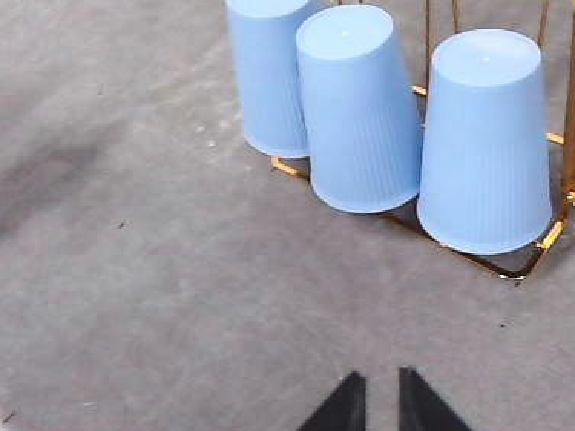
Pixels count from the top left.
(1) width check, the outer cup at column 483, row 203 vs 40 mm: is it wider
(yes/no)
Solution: yes
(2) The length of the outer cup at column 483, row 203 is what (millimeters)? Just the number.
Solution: 122
